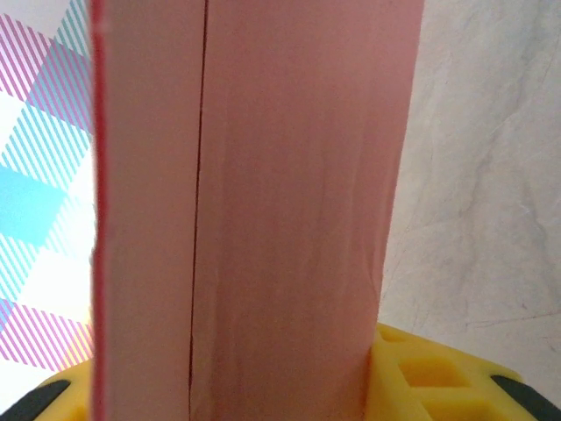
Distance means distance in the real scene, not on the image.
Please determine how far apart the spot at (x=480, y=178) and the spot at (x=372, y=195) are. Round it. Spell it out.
sixteen centimetres
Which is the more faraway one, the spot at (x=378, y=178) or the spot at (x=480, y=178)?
the spot at (x=480, y=178)
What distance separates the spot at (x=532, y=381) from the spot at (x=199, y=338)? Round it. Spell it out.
fourteen centimetres
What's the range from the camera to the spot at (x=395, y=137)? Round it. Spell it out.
seven centimetres
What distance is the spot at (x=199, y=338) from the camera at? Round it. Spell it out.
six centimetres
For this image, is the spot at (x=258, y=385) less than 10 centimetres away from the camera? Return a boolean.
true
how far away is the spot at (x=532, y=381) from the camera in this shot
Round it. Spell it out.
thirteen centimetres
